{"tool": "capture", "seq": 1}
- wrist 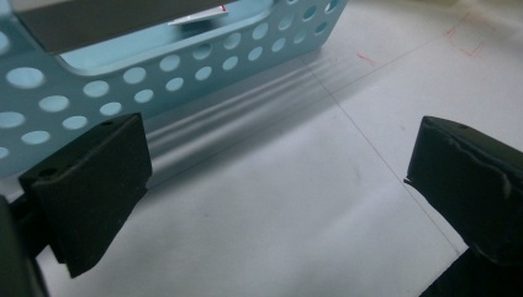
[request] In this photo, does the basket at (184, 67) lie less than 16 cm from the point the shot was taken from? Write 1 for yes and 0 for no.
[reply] 1
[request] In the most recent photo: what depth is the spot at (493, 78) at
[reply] 18.9 cm
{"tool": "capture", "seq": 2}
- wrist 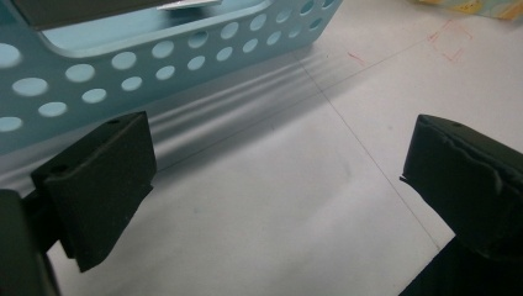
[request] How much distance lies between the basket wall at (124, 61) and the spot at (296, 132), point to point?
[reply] 9.0 cm
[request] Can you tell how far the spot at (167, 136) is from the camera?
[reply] 13.3 cm
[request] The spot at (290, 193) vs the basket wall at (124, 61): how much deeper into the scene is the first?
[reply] 3.4 cm
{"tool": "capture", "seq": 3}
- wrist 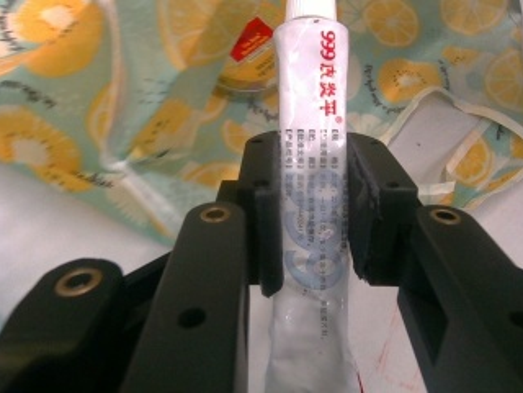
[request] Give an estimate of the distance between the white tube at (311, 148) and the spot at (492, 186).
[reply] 21.0 cm
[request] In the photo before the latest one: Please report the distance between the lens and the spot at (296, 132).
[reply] 15.0 cm
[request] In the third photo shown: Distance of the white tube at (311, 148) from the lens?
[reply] 9.5 cm
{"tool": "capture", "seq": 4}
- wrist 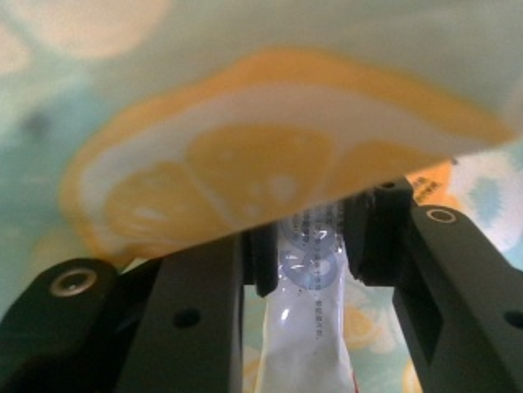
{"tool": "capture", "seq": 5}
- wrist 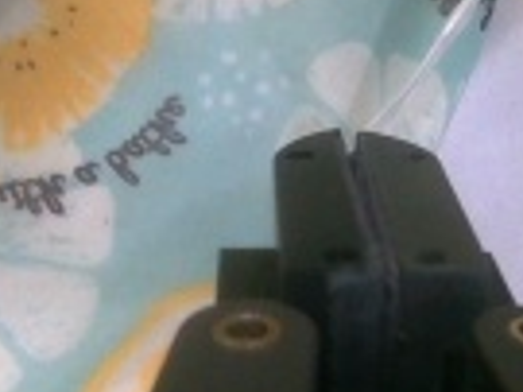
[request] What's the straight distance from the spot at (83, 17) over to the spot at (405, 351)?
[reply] 7.1 cm
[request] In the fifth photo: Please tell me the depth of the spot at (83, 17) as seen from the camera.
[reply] 11.9 cm
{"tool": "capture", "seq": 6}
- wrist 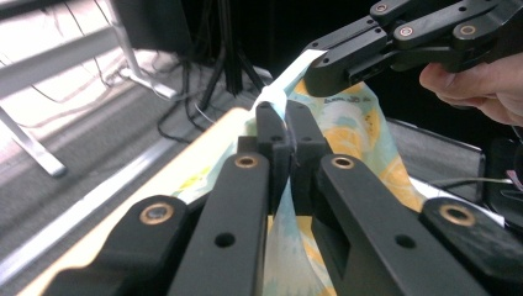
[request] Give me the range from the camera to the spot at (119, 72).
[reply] 190.0 cm
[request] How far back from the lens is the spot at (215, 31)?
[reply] 172.1 cm
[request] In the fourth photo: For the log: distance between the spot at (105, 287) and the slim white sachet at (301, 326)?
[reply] 5.2 cm
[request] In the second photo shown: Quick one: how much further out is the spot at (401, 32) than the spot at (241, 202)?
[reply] 7.7 cm
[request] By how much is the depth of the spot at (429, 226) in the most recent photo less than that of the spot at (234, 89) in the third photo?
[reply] 16.0 cm
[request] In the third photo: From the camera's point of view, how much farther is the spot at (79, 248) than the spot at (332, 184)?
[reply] 9.6 cm
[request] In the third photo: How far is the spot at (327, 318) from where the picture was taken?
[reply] 9.2 cm
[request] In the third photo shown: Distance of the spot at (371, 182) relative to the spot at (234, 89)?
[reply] 15.7 cm
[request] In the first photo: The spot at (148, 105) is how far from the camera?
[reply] 13.3 cm
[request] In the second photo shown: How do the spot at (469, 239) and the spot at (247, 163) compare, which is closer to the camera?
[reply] the spot at (469, 239)
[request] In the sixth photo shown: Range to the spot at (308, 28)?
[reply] 140.8 cm
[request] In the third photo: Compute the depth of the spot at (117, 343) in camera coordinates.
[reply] 6.3 cm
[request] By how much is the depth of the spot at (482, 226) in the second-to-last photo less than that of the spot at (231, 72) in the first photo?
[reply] 3.5 cm
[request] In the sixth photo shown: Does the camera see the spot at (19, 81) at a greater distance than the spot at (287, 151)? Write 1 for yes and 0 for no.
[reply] 1
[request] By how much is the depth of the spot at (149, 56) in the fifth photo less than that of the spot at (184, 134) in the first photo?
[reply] 2.5 cm
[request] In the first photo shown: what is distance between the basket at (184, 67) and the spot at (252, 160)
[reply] 5.6 cm
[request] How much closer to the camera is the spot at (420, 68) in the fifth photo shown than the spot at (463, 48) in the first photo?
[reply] 7.8 cm
